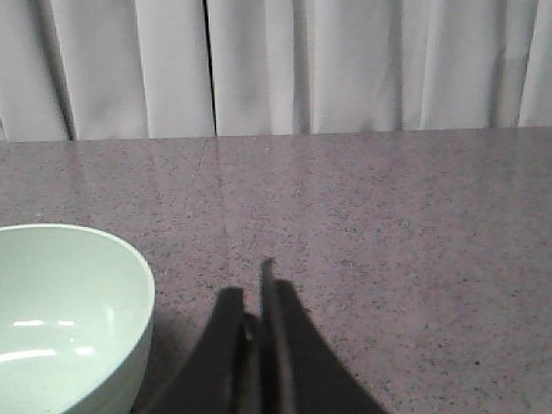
Lining up with the bowl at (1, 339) — what's the left/right and up/down move for the gripper? I need it in inches. Answer in a sentence.
=> The end effector points straight at the bowl after shifting 6.9 in to the left and 7.8 in down.
Estimate depth: the bowl. I need it in inches. Answer in a sentence.
=> In this image, the depth of the bowl is roughly 17.1 in.
